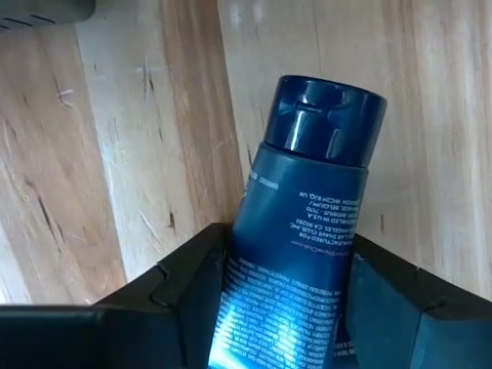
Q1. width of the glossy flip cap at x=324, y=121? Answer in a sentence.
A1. The glossy flip cap at x=324, y=121 is approximately 1.8 centimetres in width.

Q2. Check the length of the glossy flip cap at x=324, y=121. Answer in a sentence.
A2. The longest measurement of the glossy flip cap at x=324, y=121 is around 2.6 centimetres.

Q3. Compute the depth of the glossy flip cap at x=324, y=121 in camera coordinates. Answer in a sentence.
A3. Seen from the camera, the glossy flip cap at x=324, y=121 lies at a depth of 7.7 centimetres.

